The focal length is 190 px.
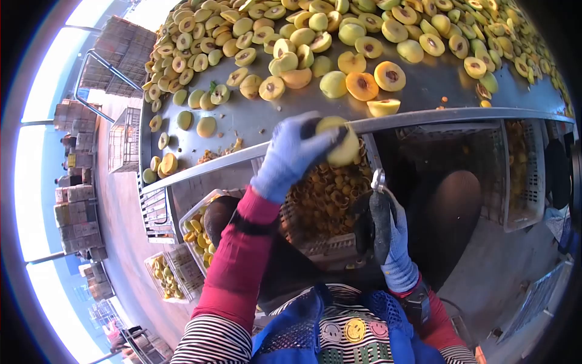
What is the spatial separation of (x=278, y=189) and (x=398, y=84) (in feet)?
0.953

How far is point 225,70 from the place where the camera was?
439 millimetres

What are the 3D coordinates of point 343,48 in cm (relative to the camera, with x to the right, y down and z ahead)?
(10.9, -34.1, 35.4)

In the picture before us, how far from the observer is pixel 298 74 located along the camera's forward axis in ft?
1.078

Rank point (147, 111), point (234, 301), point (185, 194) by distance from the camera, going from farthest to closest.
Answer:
point (185, 194) → point (147, 111) → point (234, 301)

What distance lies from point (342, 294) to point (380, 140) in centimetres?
51.0

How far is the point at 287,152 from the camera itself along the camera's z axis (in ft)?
0.731

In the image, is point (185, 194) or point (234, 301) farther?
point (185, 194)

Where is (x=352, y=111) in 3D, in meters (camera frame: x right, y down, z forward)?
(0.104, -0.148, 0.335)

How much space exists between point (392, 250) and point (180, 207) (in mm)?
1268

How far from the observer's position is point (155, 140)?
1.819 feet

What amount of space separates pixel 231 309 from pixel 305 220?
21.10 inches

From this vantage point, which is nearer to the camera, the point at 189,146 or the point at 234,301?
the point at 234,301

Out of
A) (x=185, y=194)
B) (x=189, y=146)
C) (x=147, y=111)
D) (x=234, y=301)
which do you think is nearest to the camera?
(x=234, y=301)

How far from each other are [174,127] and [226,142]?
0.283 meters

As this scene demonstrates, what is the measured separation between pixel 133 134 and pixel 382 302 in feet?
4.214

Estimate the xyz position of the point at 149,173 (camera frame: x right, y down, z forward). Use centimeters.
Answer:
(-53.9, -5.0, 50.7)

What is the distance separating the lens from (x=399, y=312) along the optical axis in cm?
18.8

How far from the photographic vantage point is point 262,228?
268mm

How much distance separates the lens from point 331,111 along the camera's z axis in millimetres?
346

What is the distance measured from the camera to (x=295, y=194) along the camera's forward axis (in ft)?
2.309

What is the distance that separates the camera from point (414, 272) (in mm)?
224
